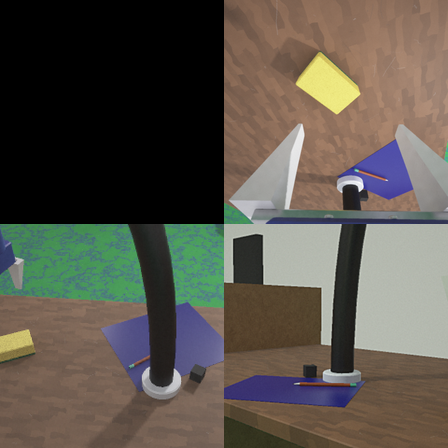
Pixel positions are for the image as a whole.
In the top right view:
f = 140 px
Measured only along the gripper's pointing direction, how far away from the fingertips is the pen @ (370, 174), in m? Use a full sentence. Ignoring sideways offset, the pen @ (370, 174) is ahead of the fingertips along the gripper's axis by 0.134 m.
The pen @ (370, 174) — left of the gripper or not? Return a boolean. false
